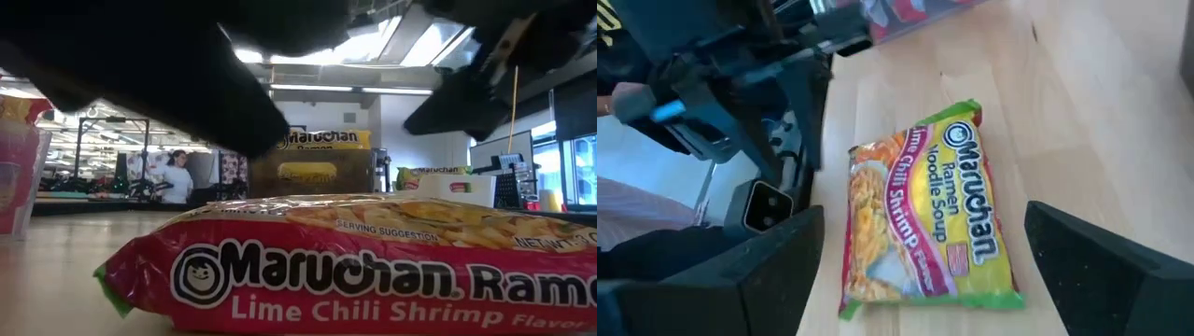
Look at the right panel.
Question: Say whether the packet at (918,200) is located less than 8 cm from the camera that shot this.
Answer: no

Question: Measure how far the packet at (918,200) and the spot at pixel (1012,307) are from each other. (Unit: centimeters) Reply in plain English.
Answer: Measured point to point, the packet at (918,200) and the spot at pixel (1012,307) are 7.9 cm apart.

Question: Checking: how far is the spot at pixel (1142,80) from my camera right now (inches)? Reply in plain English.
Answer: The spot at pixel (1142,80) lies at roughly 7.9 in from the camera.

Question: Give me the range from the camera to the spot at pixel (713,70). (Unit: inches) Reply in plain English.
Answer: The depth of the spot at pixel (713,70) is 7.8 in.

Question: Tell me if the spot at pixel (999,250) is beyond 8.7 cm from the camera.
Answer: yes

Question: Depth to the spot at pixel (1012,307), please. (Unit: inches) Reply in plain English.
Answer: In this image, the depth of the spot at pixel (1012,307) is roughly 6.4 in.

